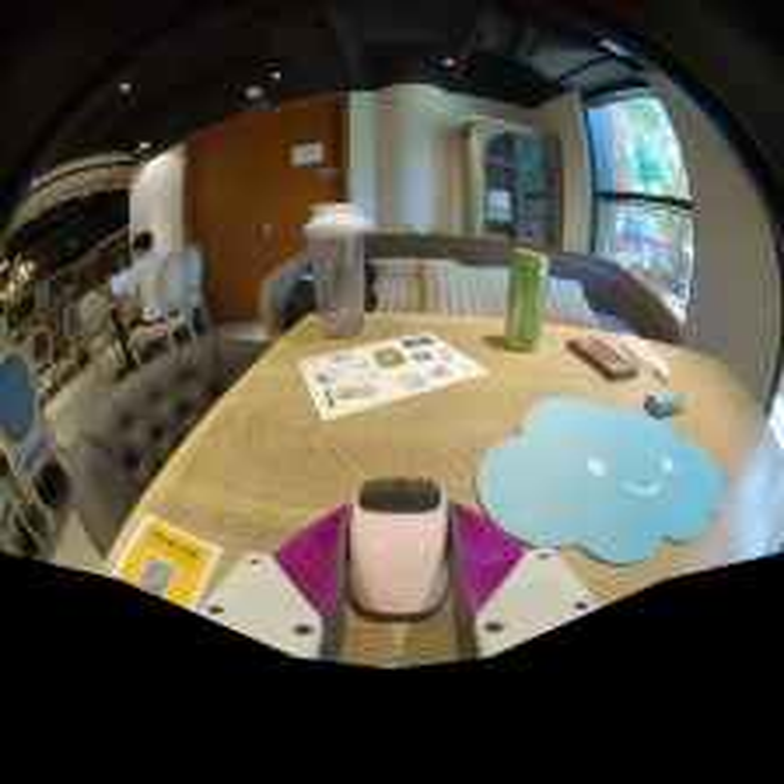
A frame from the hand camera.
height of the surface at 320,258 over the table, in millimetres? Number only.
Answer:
134
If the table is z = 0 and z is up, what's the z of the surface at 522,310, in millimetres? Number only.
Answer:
62
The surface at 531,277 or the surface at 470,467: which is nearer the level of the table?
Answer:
surface at 470,467
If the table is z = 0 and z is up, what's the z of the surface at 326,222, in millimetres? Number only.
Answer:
190
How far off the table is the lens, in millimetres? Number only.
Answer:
187
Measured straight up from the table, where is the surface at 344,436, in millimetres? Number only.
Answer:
0
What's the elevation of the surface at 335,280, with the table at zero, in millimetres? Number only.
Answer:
99
